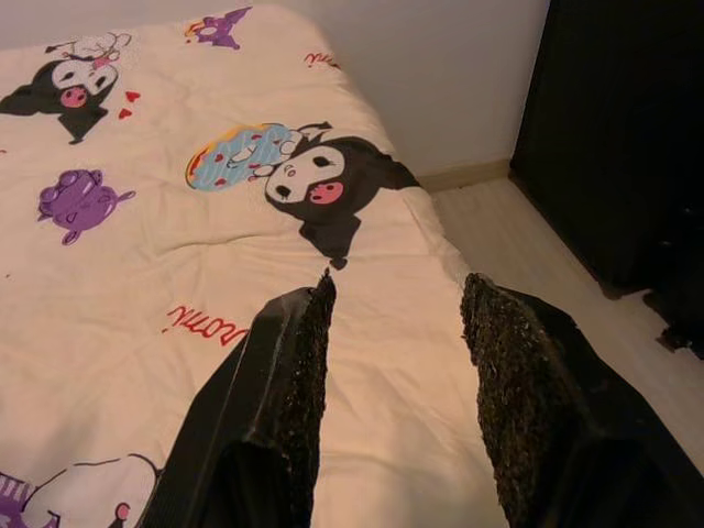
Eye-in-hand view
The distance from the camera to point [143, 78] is 26.9 in.
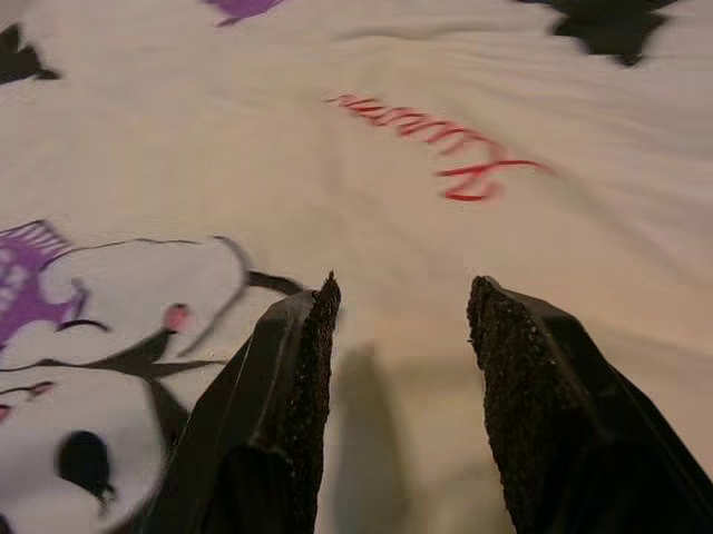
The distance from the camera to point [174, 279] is 6.7 in.
